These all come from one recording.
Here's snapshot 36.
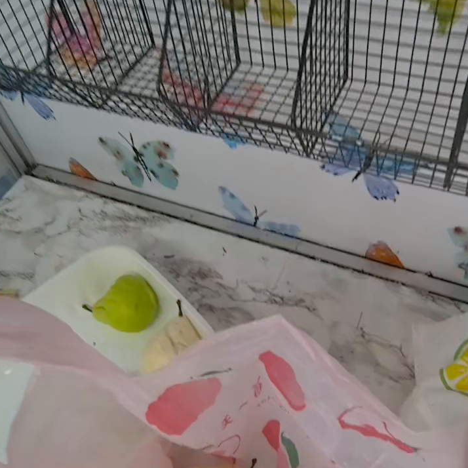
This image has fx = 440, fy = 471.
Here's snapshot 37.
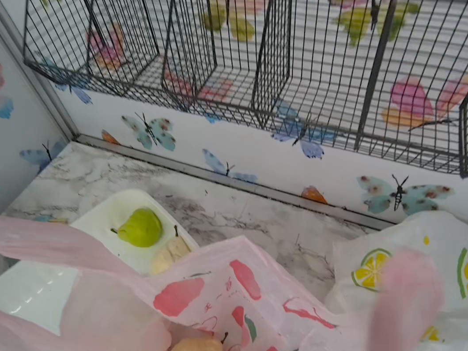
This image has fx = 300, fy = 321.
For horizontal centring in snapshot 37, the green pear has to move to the right.
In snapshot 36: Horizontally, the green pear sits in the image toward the left.
